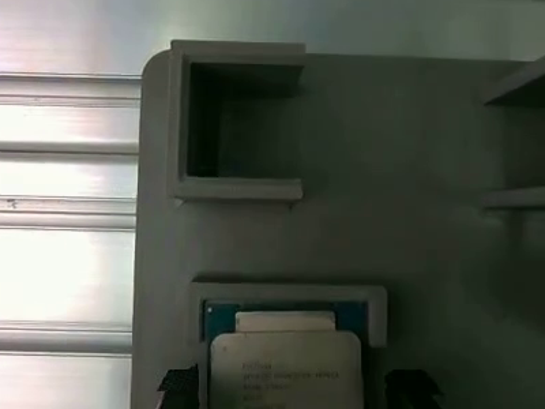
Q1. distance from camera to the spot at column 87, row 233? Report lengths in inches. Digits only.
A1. 6.8

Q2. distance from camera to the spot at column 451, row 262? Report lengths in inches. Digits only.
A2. 6.7

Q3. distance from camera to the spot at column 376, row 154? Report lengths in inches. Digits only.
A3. 6.7

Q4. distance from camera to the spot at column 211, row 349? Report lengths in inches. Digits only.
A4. 6.0

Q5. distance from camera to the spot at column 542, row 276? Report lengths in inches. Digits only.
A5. 6.8

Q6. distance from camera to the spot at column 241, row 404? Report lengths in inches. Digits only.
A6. 6.0

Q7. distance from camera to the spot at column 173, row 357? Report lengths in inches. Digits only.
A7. 6.5

